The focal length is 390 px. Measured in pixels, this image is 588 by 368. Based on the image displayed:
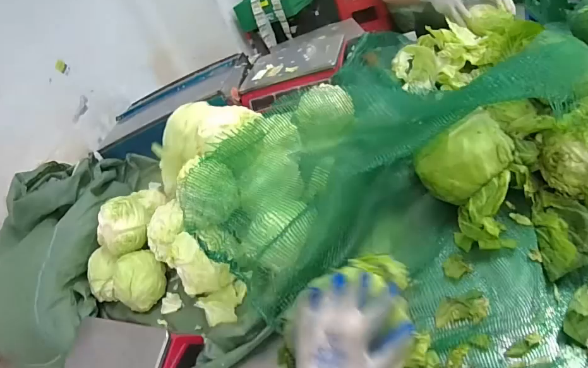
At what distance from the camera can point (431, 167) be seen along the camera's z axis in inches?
22.79

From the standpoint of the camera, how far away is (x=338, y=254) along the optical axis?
58.8 cm

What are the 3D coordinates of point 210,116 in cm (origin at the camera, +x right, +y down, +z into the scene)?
(-17.2, -13.9, 76.9)

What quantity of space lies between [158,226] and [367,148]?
43.8cm

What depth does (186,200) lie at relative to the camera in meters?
0.628

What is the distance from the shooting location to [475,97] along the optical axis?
20.44 inches

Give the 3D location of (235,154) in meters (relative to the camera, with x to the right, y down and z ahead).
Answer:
(-0.110, -0.058, 0.720)

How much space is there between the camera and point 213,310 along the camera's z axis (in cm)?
62.6

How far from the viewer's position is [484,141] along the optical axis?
54.3cm

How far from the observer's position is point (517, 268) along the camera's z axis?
511mm

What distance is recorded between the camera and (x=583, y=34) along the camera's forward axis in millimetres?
833

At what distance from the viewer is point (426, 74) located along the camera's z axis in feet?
3.126

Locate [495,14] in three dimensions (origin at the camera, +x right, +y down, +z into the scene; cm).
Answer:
(49.0, -49.1, 87.9)

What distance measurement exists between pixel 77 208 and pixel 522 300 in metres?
1.014
